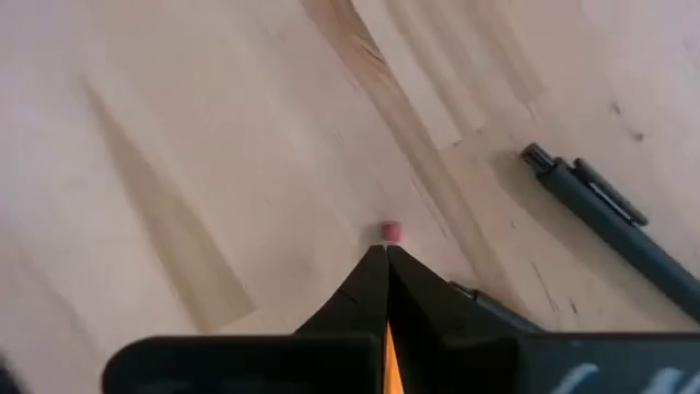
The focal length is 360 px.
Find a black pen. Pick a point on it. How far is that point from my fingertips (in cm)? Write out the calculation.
Where the fingertips would meet: at (391, 257), depth: about 10.9 cm
Black pen: at (607, 219), depth: about 10.8 cm
Ahead = object depth - fingertip depth = 10.8 - 10.9 = -0.1 cm
Right of the fingertips: about 6.6 cm
Down from the fingertips: about -1.2 cm
Total distance = sqrt(ahead^2 + right^2 + down^2) = sqrt((-0.1)^2 + 6.6^2 + (-1.2)^2) = 6.7 cm
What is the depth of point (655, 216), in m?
0.111
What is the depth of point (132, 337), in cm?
15.0
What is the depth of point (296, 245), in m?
0.131
